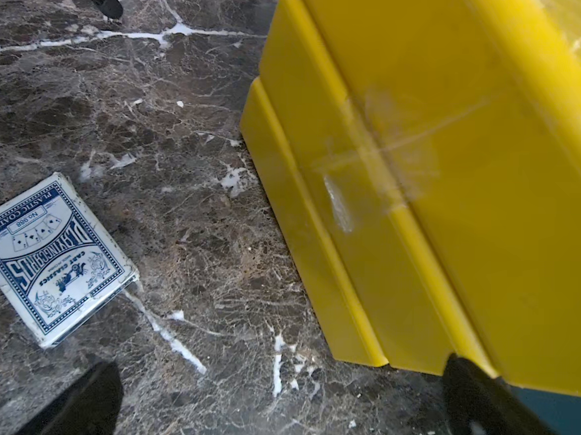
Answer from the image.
* **the blue-and-white card box at x=49, y=259 camera range:** 21.5 cm
* **the spot at x=59, y=238–the blue-and-white card box at x=49, y=259 distance:** 1.4 cm
* **measured depth of the spot at x=104, y=257:** 22.6 cm
* **sensor-to-spot at x=278, y=60 distance:** 20.0 cm
* **camera proximity the spot at x=59, y=238 vs the spot at x=473, y=126:** The spot at x=473, y=126
* **distance camera to the spot at x=45, y=208:** 22.2 cm
